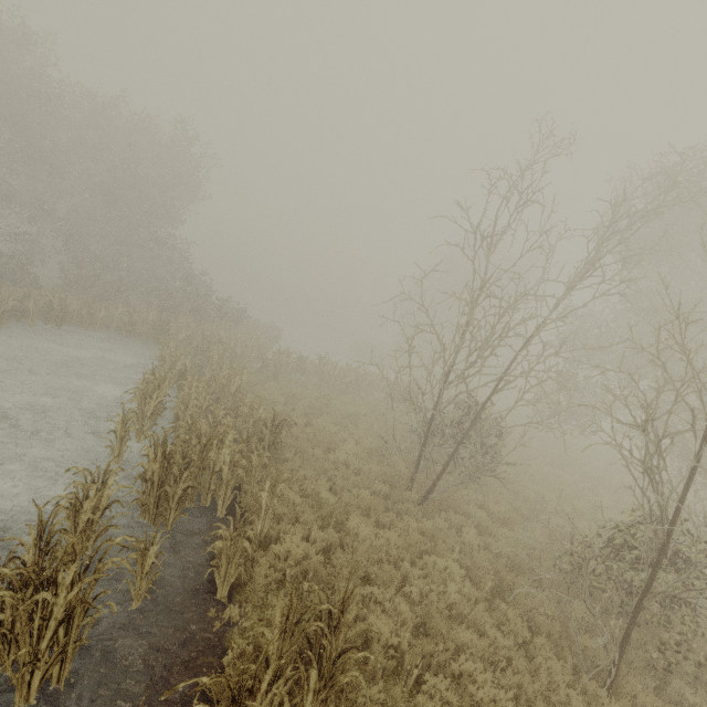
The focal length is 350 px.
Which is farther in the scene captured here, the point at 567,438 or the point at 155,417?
the point at 567,438

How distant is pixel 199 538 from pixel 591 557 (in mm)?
6949

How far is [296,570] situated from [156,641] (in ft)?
7.46

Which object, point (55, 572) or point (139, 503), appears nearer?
point (55, 572)

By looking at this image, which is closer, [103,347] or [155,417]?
[155,417]

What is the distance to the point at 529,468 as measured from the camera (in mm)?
16016

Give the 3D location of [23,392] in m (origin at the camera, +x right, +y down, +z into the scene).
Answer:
(-10.16, 1.21, 10.89)

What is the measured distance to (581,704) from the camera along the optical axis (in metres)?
5.16

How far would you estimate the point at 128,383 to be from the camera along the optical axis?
13.9m

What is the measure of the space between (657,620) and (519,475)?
29.2 feet

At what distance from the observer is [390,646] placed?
5730 millimetres

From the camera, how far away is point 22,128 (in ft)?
71.7

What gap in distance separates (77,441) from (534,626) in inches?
446

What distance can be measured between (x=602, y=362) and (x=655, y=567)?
17341mm

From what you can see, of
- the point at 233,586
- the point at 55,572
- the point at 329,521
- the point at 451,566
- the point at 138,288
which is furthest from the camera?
the point at 138,288

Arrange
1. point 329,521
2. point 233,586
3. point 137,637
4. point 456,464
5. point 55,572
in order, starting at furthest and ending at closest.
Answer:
point 456,464 → point 329,521 → point 233,586 → point 137,637 → point 55,572

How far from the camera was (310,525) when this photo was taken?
771 centimetres

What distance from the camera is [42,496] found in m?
6.95

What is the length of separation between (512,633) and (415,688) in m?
2.23

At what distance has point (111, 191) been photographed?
82.7 feet

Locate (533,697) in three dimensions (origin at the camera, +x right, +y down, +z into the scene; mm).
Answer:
(2547, 4882, 5016)
